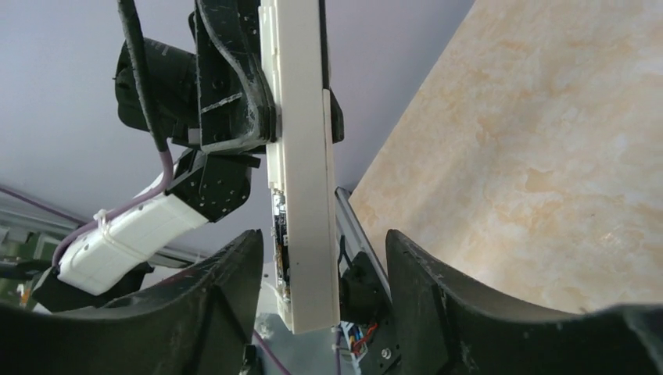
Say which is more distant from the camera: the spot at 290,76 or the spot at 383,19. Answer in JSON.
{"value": "spot at 383,19"}
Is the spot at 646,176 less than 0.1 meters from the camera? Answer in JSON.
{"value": false}
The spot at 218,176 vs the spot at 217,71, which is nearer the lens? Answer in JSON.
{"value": "spot at 217,71"}
